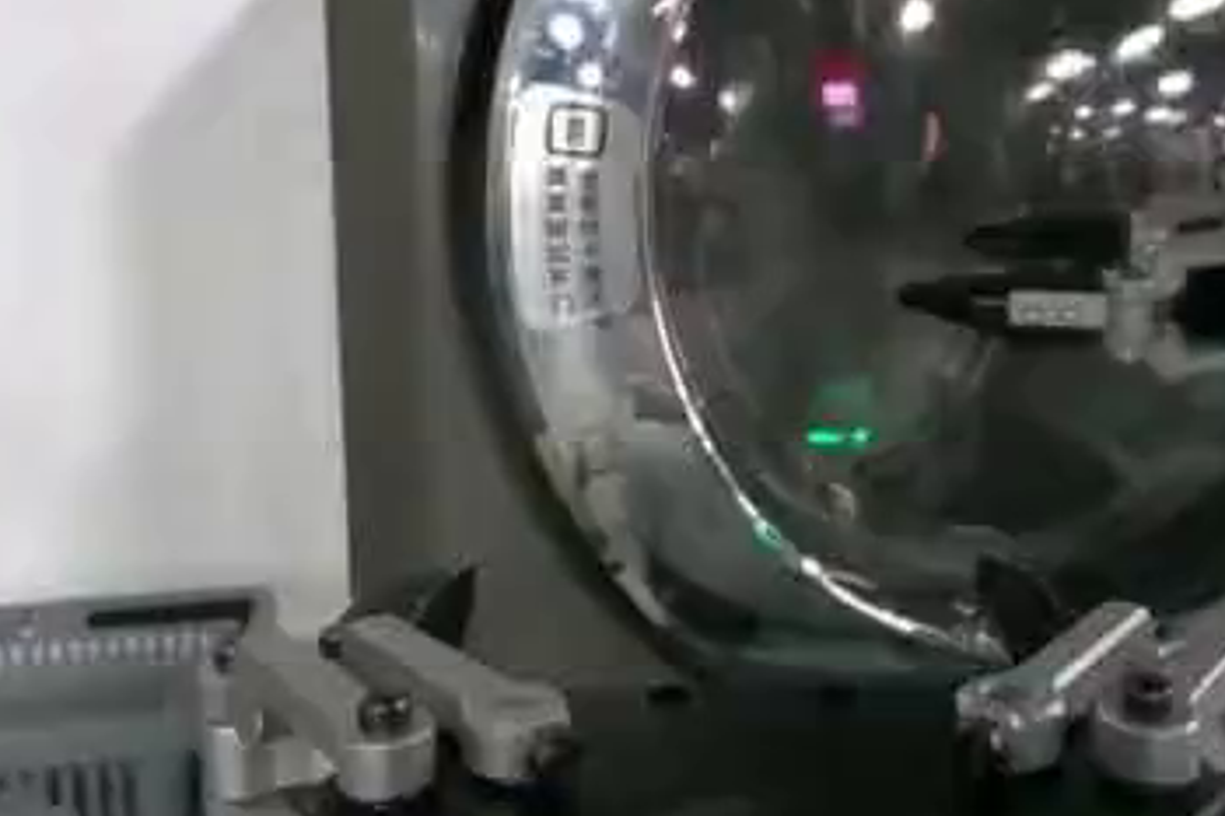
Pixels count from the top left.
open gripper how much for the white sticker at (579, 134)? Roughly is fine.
5 cm
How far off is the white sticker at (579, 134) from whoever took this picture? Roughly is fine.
48 cm
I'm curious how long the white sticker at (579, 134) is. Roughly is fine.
10 cm
